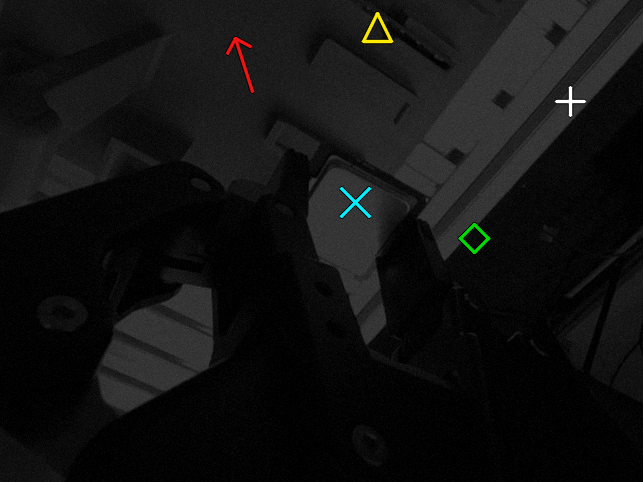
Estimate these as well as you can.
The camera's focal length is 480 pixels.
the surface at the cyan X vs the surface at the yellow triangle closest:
The surface at the cyan X.
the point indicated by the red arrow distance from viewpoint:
24 centimeters.
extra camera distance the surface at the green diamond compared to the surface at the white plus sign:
104 centimeters.
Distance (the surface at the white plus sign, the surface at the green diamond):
107 centimeters.
